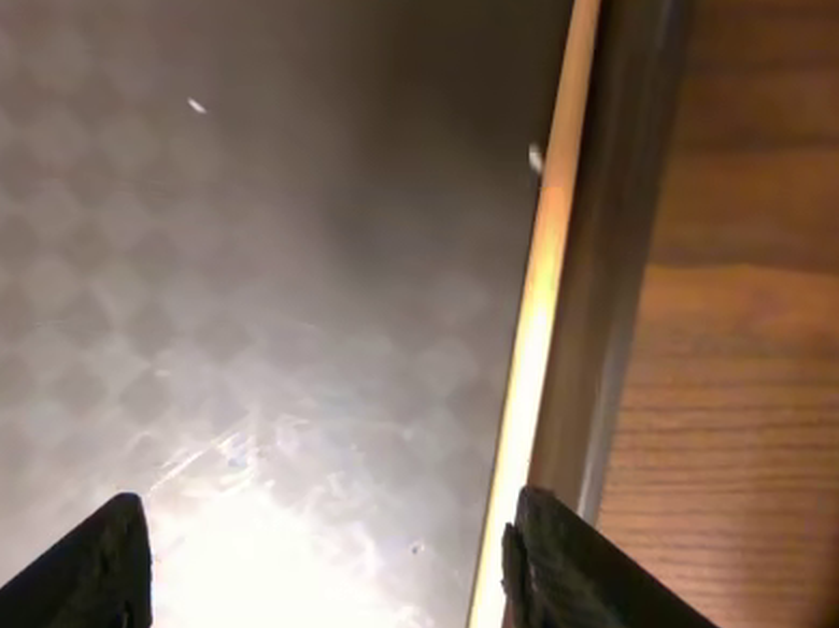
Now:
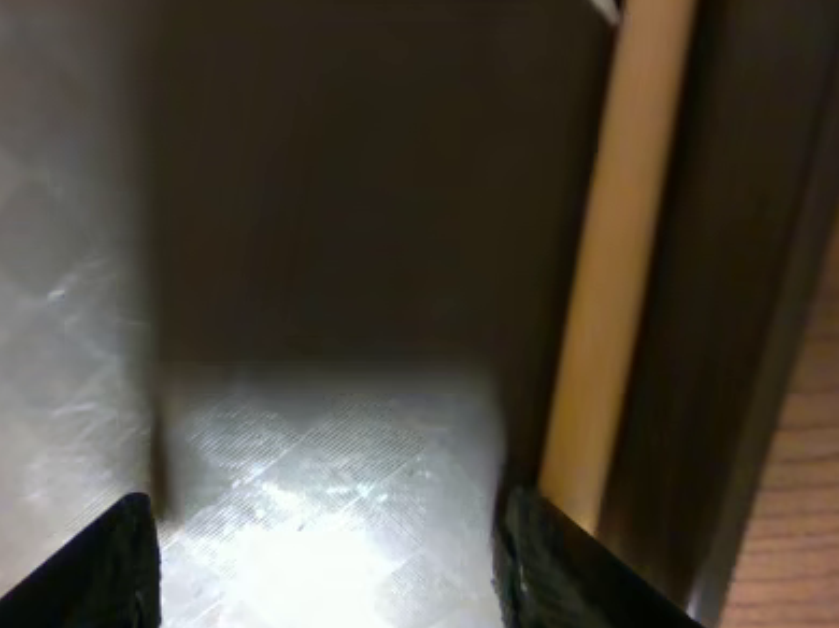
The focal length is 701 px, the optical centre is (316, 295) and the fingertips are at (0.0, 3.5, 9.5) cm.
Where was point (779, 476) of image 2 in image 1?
[650, 442]
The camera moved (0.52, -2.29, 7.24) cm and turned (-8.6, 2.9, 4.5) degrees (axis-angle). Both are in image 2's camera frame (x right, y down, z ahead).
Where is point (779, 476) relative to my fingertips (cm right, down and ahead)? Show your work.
Match in image 1: (650, 442)
Lens distortion: small
With the camera's turn undone = (650, 442) rotated by (8.6, -2.9, -4.5) degrees = (608, 309)
Disparity in x = 608 - 779 = -171 px
Pixels from centre = 608 - 316 = 292 px
Depth = (focal length * move right - pixels from centre * move ahead) / disparity = (701 * 0.52 - 292 * 7.24) / (-171) = (364.52 - 2114.08) / (-171) = -1749.56 / (-171) = 10.2 cm
Right of the camera = (x - centre x) * depth / focal length = (779 - 316) * 10.2 / 701 = 6.7 cm
Down from the camera = (y - centre y) * depth / focal length = (476 - 295) * 10.2 / 701 = 2.6 cm
From the fingertips = (right, down, depth) - fingertips = (6.7, 2.6, 10.2) - (0.0, 3.5, 9.5) = (6.7, -0.9, 0.7) cm
Between the fingers? no
